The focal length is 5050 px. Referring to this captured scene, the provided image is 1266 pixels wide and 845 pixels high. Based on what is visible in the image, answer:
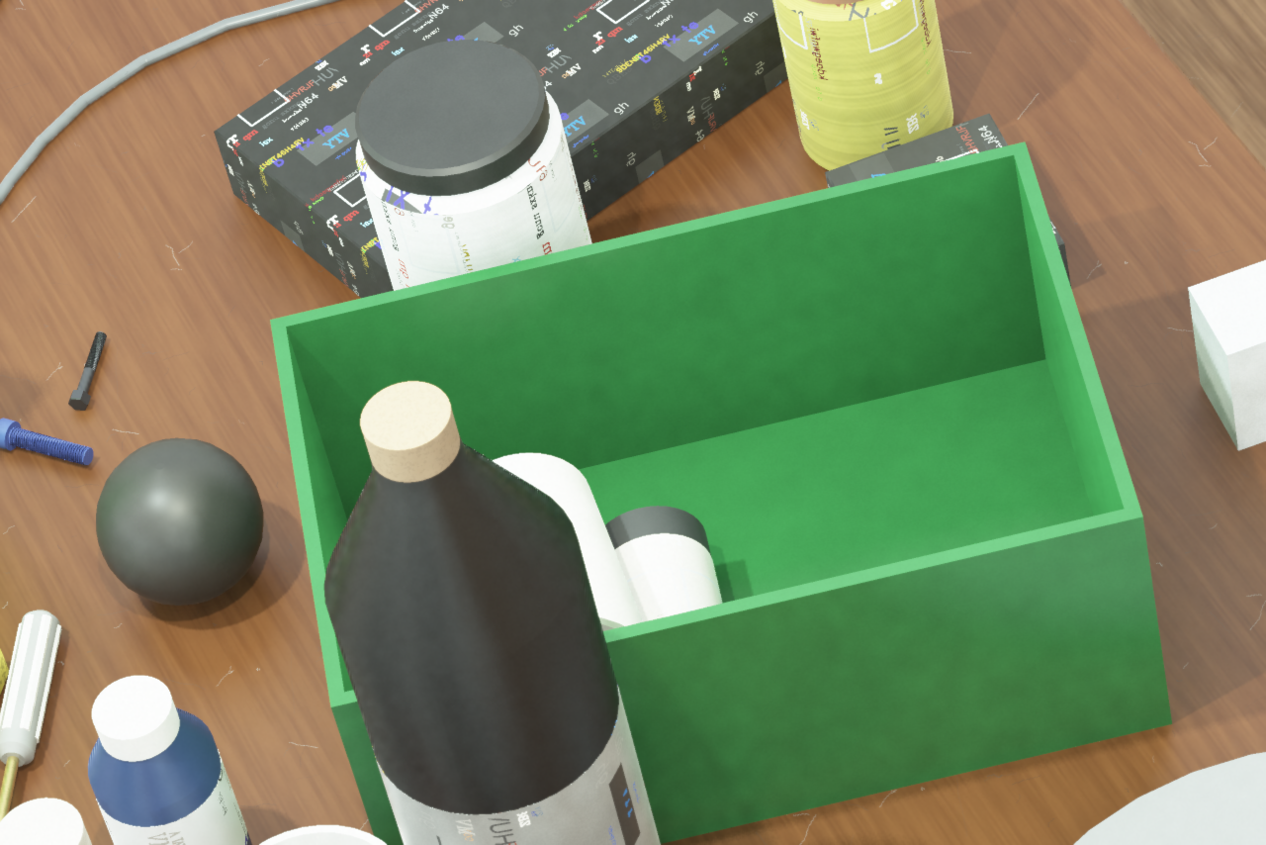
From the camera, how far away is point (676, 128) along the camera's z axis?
84.16 inches

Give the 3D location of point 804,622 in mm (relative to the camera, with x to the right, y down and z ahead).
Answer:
(62, 72, 1825)

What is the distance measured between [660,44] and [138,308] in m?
0.248

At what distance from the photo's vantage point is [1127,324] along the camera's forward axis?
6.697 feet

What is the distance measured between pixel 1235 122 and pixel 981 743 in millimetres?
1513

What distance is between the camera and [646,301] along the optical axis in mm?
1971

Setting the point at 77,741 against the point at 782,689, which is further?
the point at 77,741

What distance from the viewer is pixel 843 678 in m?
1.851

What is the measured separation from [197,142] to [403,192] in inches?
10.38

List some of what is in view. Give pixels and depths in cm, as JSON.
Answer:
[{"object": "bottle", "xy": [478, 646], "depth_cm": 166.8}]

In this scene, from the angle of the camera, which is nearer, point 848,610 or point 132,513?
point 848,610

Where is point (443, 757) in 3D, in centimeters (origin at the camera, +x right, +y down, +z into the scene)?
(-6.4, 11.3, 170.6)

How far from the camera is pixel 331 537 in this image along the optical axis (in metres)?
1.932

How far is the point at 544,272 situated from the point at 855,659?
0.214 metres

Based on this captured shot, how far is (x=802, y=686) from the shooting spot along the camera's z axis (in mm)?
1850

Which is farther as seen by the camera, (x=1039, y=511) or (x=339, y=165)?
(x=339, y=165)

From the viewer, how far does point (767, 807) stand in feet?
6.226

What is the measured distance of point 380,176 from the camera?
1.965 m
